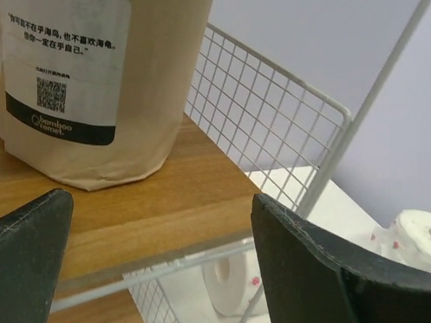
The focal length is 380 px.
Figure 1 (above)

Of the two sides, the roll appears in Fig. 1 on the right.
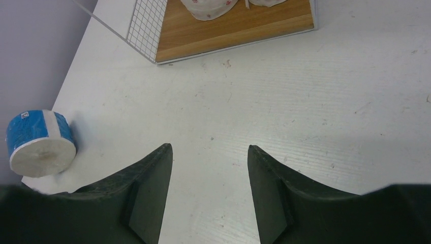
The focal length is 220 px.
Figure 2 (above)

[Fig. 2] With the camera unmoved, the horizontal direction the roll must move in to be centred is right.
